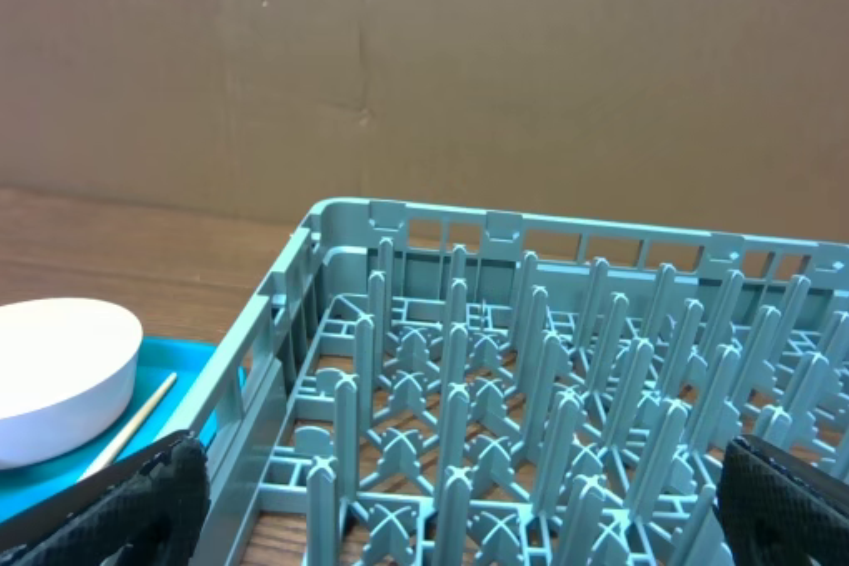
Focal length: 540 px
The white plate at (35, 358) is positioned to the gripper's left.
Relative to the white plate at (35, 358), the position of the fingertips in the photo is lower.
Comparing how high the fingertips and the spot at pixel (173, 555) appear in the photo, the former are higher.
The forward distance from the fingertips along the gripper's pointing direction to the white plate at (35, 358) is 0.217 m.
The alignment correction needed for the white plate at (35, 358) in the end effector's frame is 0.278 m to the left and 0.130 m down.
